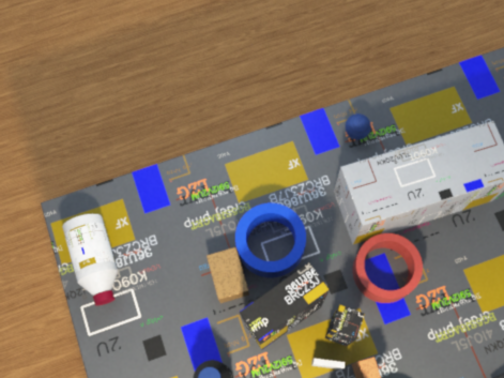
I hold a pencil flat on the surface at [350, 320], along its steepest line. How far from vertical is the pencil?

approx. 90 deg

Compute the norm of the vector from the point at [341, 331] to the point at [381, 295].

approx. 4.7 inches

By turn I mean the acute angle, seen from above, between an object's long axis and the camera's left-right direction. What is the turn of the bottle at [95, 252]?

approx. 71 deg

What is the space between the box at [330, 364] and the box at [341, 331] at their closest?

approx. 1.1 inches

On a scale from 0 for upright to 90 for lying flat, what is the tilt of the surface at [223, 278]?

approx. 90 deg

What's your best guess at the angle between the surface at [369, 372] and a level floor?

approx. 1 deg

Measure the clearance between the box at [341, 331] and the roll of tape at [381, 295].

approx. 1.8 inches

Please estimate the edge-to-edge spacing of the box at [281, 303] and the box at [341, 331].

approx. 0.8 inches

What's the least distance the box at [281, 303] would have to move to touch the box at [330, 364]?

approx. 2.2 inches

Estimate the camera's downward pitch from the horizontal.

approx. 72 deg

